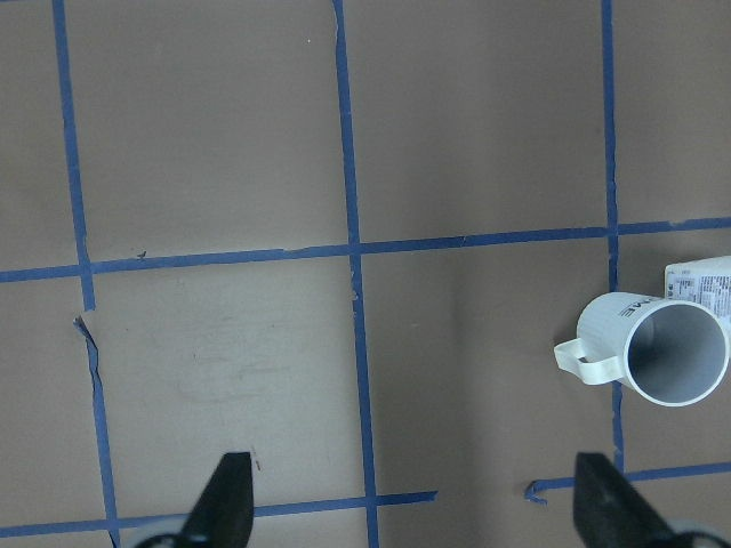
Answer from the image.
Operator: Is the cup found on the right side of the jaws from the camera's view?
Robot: yes
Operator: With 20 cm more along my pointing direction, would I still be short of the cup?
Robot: yes
